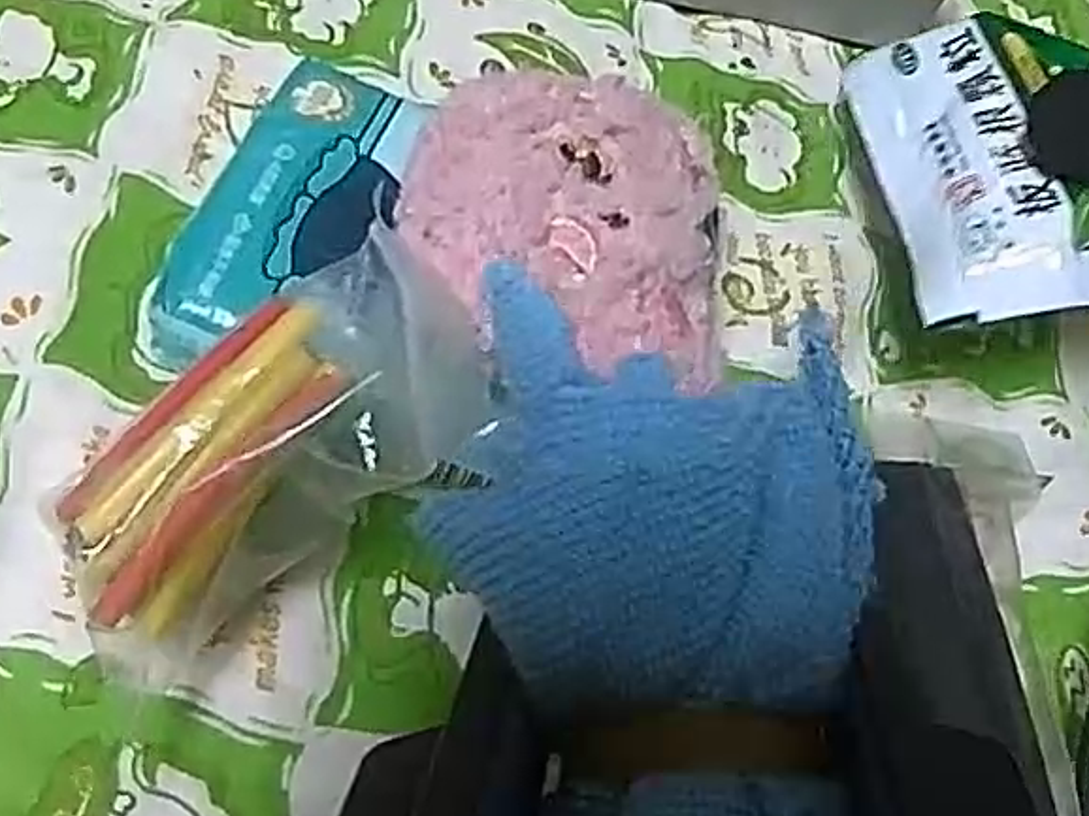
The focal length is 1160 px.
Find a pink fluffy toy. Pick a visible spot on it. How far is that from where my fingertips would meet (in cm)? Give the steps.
Where the fingertips would meet: at (689, 640), depth ≈ 13.1 cm
Pink fluffy toy: at (560, 221), depth ≈ 14.3 cm
Ahead = object depth - fingertip depth = 14.3 - 13.1 = 1.2 cm
Right of the fingertips ≈ -1.6 cm
Down from the fingertips ≈ -4.9 cm
Straight-line distance = sqrt(ahead^2 + right^2 + down^2) = sqrt(1.2^2 + (-1.6)^2 + (-4.9)^2) = 5.3 cm
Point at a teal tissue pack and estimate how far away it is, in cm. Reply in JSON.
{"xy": [277, 221], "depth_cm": 15.8}
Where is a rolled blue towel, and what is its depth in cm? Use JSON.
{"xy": [673, 541], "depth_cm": 10.3}
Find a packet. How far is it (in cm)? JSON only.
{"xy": [978, 183], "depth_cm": 20.6}
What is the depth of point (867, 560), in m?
0.110
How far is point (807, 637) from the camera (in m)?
0.104
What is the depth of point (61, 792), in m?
0.119
